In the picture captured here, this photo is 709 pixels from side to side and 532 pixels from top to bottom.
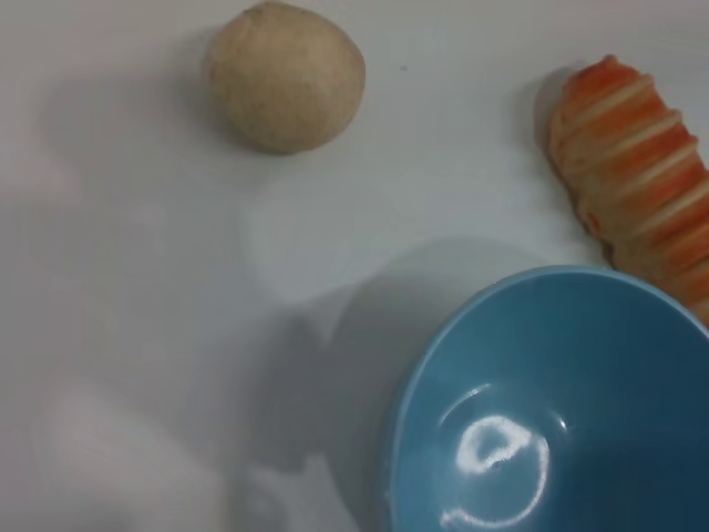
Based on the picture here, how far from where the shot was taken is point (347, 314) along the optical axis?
0.950 ft

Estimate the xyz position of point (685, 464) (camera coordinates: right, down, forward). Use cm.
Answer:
(12.9, 7.5, 26.1)

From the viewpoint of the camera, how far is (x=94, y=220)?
10.61 inches

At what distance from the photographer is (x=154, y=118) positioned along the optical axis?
0.932 feet

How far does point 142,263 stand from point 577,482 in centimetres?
20.3

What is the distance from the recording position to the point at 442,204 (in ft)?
1.02

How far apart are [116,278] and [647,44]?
29.6 centimetres

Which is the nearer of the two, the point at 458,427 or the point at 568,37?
the point at 458,427

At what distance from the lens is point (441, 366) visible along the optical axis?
0.894 feet

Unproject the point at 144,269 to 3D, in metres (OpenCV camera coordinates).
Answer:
(-0.081, 0.000, 0.271)

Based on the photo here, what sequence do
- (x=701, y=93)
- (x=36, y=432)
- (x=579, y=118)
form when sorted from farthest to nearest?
(x=701, y=93) → (x=579, y=118) → (x=36, y=432)

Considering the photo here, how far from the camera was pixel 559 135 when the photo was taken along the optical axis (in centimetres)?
31.9

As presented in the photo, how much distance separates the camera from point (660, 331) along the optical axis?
0.834ft

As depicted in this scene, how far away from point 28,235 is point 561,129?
23.5 cm

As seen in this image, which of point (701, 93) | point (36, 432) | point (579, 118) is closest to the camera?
point (36, 432)

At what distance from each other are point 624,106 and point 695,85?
0.308ft

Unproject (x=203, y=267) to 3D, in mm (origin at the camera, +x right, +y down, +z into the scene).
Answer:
(-59, -1, 277)

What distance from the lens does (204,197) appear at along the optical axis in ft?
0.93

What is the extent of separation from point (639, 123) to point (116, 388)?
0.814ft

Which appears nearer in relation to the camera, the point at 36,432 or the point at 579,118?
the point at 36,432

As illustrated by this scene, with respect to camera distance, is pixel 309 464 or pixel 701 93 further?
pixel 701 93

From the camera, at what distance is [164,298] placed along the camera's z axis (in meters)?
0.27

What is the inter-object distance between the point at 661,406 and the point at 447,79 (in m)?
0.17
